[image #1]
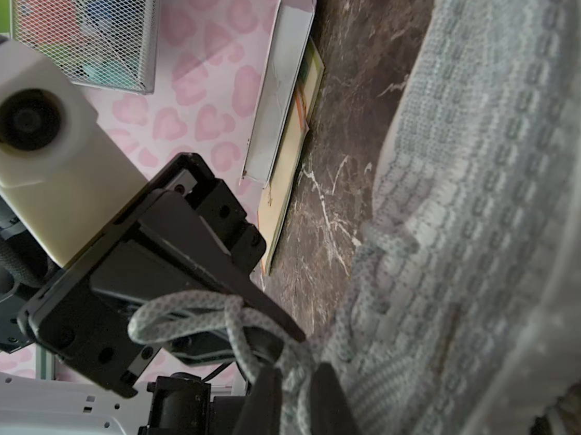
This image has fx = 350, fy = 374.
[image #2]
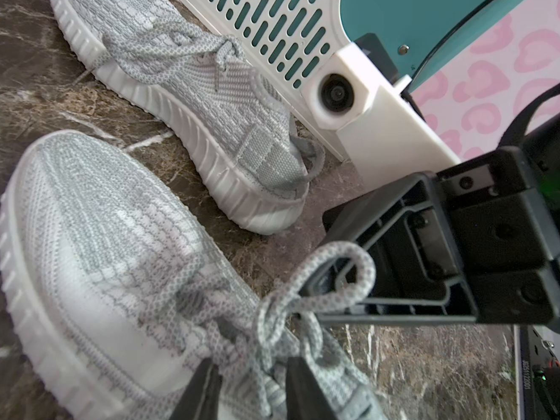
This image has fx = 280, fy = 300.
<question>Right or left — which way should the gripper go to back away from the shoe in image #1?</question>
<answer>left</answer>
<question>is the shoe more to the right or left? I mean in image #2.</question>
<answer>left</answer>
